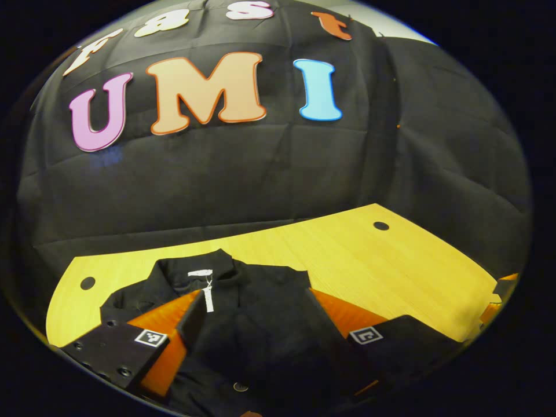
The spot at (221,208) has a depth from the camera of 54 cm.
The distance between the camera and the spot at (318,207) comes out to 65 cm.
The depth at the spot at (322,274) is 32 cm.
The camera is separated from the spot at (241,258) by 37 cm.
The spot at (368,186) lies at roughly 63 cm from the camera.
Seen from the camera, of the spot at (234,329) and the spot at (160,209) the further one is the spot at (160,209).
